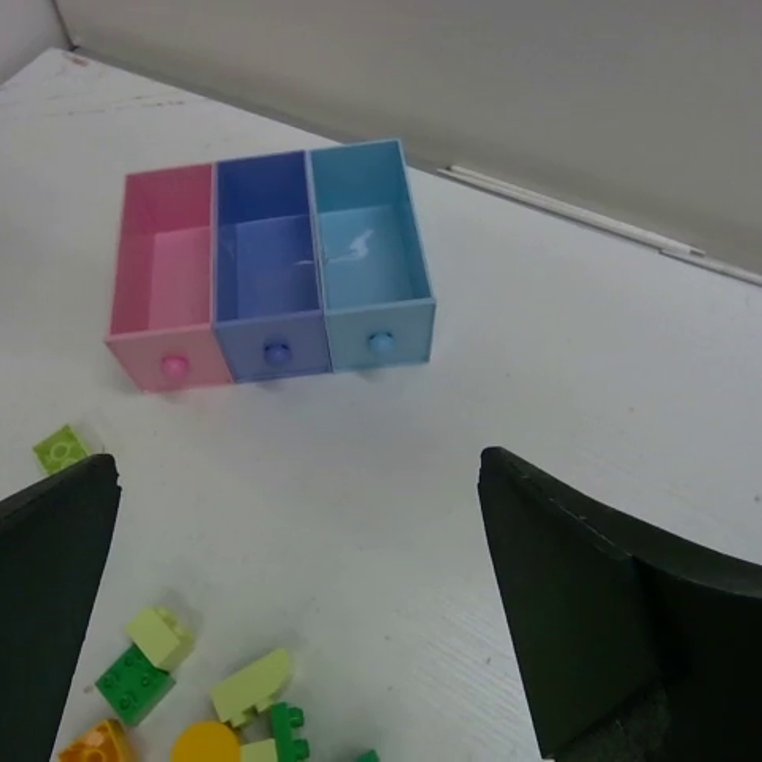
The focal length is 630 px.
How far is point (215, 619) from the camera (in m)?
0.392
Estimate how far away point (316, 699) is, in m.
0.364
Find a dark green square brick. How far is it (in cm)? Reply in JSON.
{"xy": [134, 683], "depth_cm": 35.9}
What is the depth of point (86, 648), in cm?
39.1
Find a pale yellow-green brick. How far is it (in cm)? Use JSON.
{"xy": [154, 631], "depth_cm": 36.3}
